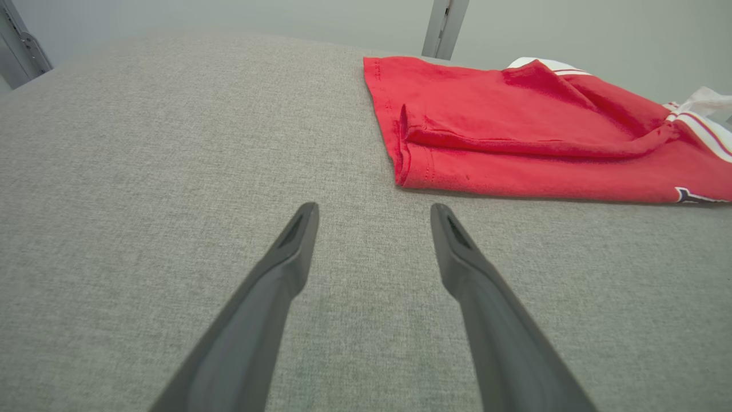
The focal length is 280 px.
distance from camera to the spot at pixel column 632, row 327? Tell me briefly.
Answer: About 15.4 cm from the camera.
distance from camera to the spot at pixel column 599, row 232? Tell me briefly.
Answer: About 19.3 cm from the camera.
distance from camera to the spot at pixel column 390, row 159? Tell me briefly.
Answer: About 21.4 cm from the camera.
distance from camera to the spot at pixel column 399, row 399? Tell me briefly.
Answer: About 12.2 cm from the camera.
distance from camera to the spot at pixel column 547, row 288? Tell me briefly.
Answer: About 16.2 cm from the camera.
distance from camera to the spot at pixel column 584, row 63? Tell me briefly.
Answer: About 70.0 cm from the camera.
